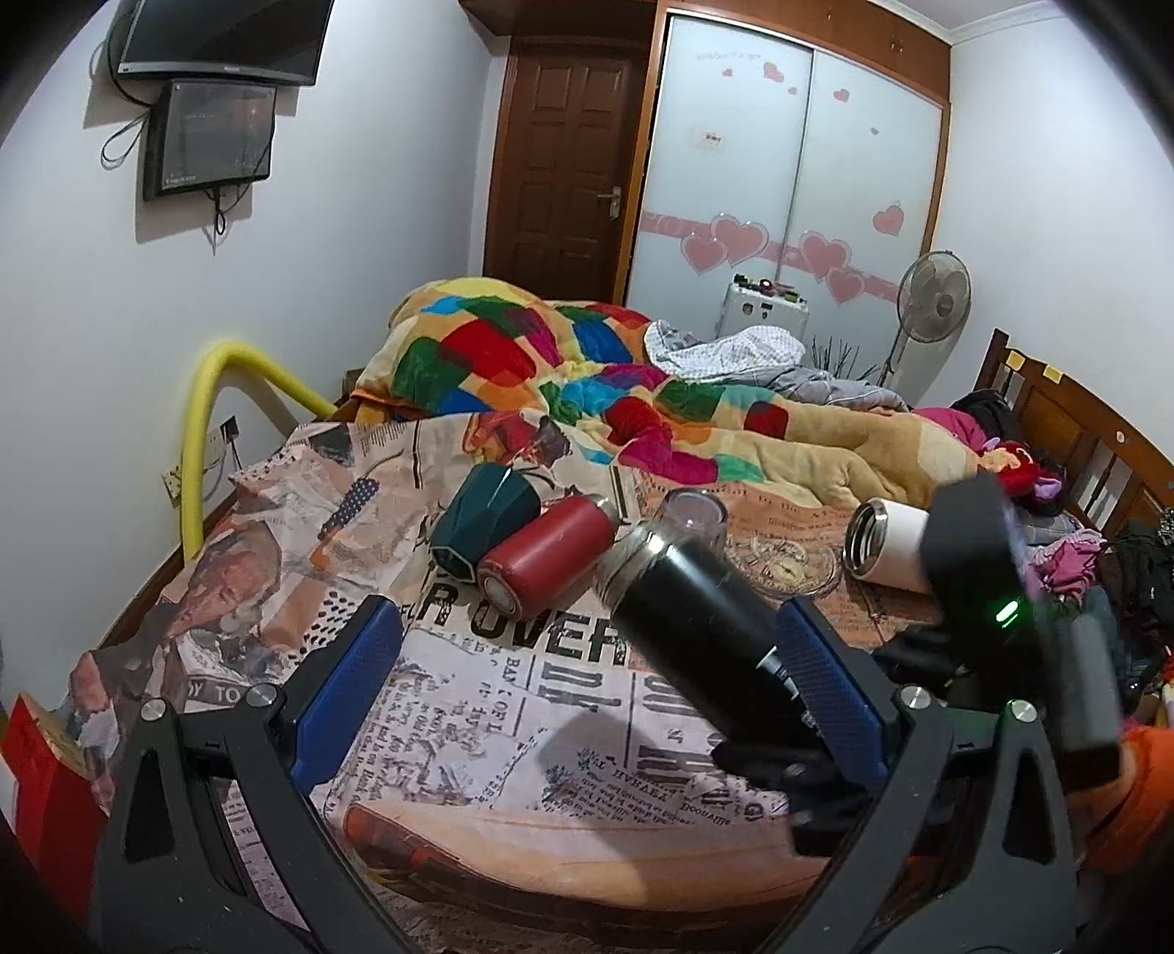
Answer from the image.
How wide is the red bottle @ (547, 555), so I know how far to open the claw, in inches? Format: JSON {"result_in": 2.2}
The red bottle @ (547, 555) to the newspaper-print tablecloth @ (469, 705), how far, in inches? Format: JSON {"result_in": 4.9}
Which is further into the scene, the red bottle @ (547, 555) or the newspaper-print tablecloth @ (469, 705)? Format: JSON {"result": "red bottle"}
